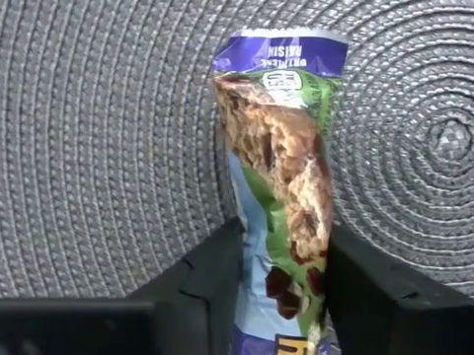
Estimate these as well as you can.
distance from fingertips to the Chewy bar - 0.056m
